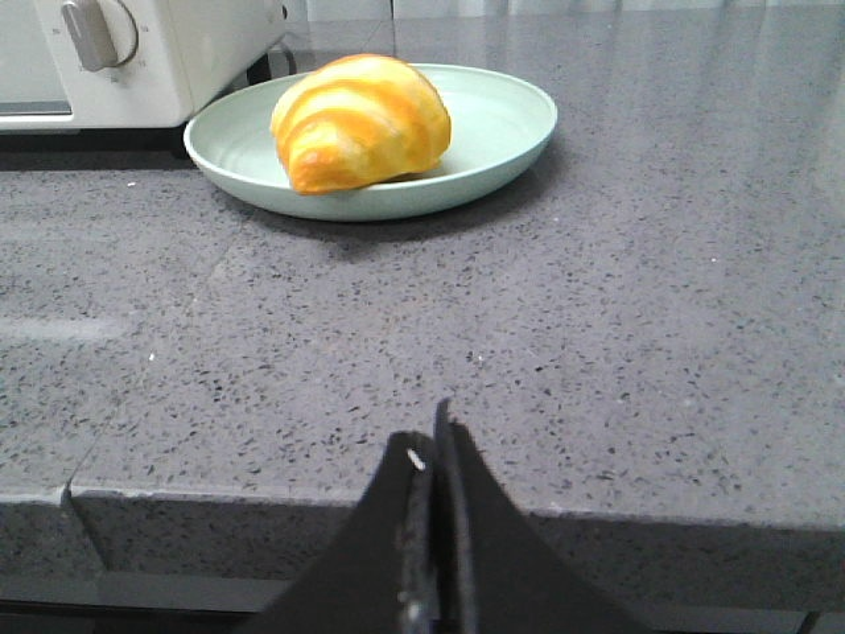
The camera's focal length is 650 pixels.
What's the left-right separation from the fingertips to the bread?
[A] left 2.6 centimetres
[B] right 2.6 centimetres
A
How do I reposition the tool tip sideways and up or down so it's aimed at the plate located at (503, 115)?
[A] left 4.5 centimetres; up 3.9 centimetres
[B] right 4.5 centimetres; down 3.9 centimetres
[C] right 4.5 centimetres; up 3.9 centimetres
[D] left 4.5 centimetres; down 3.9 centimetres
C
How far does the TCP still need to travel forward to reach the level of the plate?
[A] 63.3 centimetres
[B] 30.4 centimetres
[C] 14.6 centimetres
B
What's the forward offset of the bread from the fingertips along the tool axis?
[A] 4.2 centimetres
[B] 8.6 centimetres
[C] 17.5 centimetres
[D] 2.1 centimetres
C
